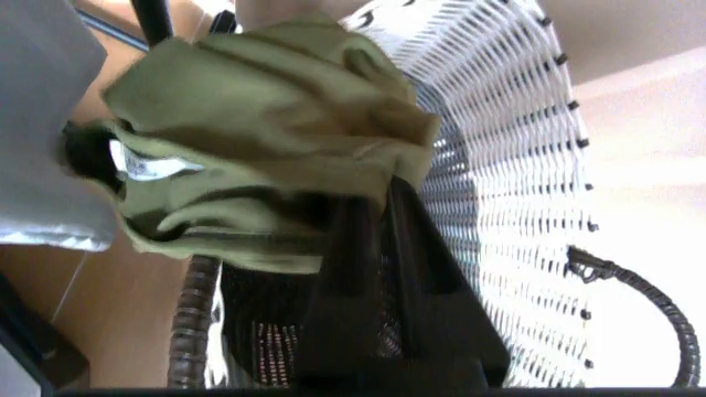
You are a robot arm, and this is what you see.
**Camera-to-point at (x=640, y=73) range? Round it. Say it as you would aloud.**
Thirty-three centimetres.

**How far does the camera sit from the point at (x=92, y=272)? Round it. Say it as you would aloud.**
Fifty-four centimetres.

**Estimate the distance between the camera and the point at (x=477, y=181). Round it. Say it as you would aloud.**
Forty-four centimetres.

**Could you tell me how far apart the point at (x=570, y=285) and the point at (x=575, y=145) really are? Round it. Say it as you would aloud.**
Thirteen centimetres.

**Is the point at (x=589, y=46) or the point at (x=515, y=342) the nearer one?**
The point at (x=589, y=46).

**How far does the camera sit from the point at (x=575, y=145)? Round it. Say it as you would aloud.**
Thirty-one centimetres.

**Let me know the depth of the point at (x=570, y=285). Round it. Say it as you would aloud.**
Thirty-three centimetres.

